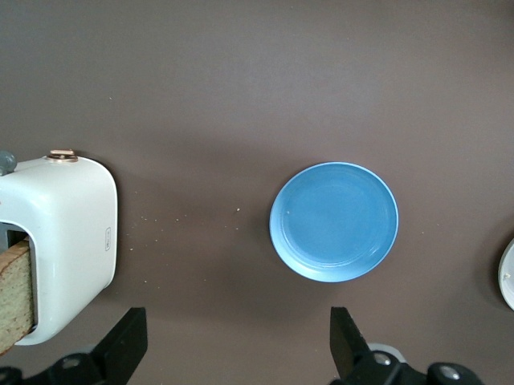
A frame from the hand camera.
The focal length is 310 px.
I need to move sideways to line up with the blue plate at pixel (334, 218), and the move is 13.0 cm to the right.
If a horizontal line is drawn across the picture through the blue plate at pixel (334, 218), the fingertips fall below it.
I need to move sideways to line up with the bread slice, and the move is 27.1 cm to the left.
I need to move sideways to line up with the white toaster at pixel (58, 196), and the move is 22.9 cm to the left.
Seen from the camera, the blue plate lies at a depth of 50.0 cm.
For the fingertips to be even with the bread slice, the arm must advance 18.7 cm.
